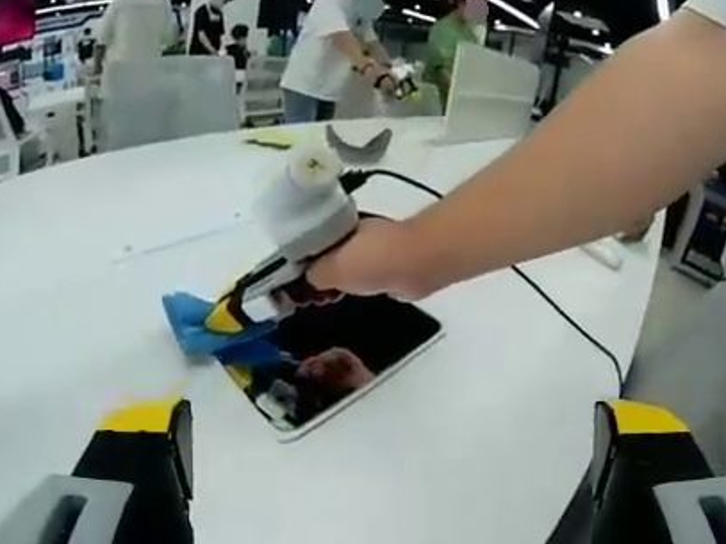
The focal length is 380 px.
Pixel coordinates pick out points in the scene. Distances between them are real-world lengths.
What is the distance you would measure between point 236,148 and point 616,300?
941mm

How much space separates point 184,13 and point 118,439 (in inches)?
270.91

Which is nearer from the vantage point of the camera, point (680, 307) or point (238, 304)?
point (238, 304)

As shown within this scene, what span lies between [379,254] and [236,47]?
4.32 metres

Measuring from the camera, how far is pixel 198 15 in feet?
10.05

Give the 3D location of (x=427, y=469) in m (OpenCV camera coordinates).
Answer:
(0.051, 0.166, 0.282)

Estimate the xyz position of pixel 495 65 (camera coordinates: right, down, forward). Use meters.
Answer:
(0.505, -0.793, 1.239)

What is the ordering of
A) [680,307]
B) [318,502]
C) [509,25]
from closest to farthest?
[318,502] < [680,307] < [509,25]

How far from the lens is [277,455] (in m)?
0.28

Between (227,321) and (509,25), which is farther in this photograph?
(509,25)

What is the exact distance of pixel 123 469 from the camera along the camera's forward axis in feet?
0.22

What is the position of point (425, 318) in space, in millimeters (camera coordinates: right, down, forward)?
(73, 55, 441)

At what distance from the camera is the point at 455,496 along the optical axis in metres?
0.26

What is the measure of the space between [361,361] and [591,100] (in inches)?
12.05

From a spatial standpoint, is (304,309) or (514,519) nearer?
(514,519)

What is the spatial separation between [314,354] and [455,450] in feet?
0.55

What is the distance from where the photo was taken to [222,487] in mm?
244

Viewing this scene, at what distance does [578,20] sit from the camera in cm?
416.6

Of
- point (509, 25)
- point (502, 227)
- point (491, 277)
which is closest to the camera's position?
point (502, 227)

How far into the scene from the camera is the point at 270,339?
383mm

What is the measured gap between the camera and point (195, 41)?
3173mm

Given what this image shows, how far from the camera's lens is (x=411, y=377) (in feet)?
1.21

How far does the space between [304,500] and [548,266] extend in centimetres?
52.6
